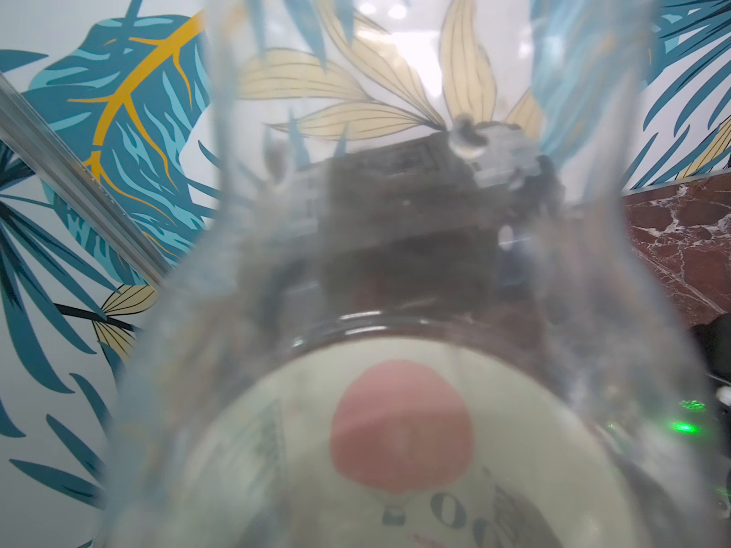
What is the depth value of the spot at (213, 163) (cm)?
48.0 cm
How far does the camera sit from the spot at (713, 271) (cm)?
39.8 cm
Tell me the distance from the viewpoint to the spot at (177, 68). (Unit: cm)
39.9 cm
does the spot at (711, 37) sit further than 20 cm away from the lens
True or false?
true
